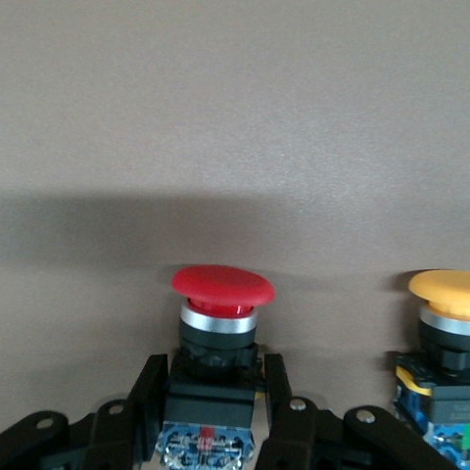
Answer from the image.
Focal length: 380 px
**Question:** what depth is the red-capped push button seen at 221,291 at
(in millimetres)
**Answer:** 133

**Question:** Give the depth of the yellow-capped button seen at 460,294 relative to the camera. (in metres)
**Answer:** 0.137

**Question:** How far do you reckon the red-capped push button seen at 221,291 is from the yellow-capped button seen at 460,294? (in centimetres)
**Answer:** 8.7

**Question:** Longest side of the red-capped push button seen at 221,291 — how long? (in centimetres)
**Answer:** 3.4

